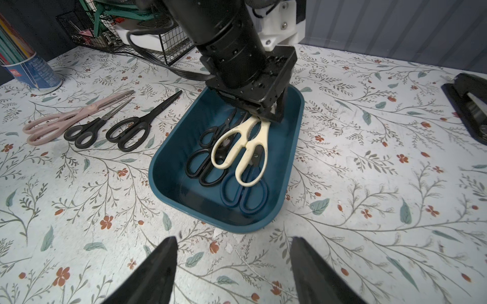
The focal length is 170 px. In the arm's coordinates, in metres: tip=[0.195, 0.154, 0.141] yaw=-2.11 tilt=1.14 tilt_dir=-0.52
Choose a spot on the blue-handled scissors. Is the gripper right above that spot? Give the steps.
Blue-handled scissors: pixel (252, 171)
Going straight down, the gripper lands at: (241, 272)
Gap right in the image ≈ 0.018 m
Gap up in the image ≈ 0.119 m
Image right, in the arm's axes = (cos(yaw), sin(yaw)) = (cos(-2.11), sin(-2.11)) = (-0.513, -0.858)
Image up, in the arm's axes = (-sin(yaw), cos(yaw)) = (0.858, -0.513)
Move = gap right × image right + gap up × image up = 0.018 × (-0.513, -0.858) + 0.119 × (0.858, -0.513) = (0.093, -0.076) m
Goal = tip + move = (0.195, 0.154) + (0.093, -0.076) = (0.288, 0.078) m
Distance to move = √(0.093² + (-0.076)²) = 0.120 m
Lined up (within 0.02 m)? 0.120 ≥ 0.02, so no
